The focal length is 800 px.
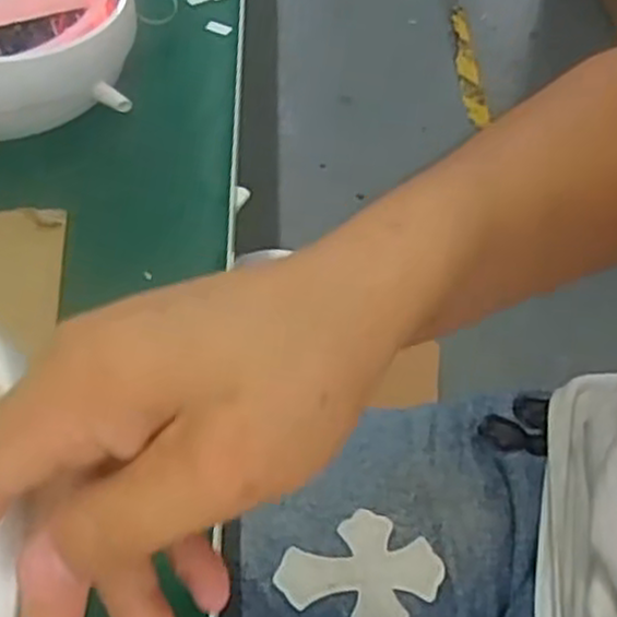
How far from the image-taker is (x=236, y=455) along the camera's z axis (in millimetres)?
193

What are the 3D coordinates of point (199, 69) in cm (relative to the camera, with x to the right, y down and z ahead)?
(-6.9, -15.2, 48.7)

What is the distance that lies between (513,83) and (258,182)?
57.1 cm

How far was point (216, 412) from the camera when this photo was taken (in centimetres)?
19.1

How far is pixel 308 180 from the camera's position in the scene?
4.599ft

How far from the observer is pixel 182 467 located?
0.190 meters

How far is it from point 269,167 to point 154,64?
94.1 cm

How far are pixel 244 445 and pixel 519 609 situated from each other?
265 mm

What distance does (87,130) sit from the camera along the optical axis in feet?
1.474

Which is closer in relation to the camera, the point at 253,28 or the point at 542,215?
the point at 542,215

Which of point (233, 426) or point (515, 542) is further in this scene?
point (515, 542)

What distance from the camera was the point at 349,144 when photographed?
4.855 ft

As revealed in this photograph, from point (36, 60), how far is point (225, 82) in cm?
11.7

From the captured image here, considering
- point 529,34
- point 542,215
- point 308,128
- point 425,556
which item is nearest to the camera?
point 542,215

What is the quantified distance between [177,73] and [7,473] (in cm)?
34.7

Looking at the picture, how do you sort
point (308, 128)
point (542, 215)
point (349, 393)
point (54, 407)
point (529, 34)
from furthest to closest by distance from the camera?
point (529, 34) → point (308, 128) → point (542, 215) → point (349, 393) → point (54, 407)

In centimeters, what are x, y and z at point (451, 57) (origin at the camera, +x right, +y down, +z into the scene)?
(28.8, -51.7, 163.3)

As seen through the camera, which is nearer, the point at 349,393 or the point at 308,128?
the point at 349,393

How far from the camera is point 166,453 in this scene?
0.627ft

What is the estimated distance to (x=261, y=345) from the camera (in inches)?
7.69

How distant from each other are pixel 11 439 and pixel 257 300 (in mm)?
69

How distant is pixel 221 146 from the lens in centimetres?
44.2

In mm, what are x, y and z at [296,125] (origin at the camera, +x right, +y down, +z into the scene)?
(-26, -351, 1499)
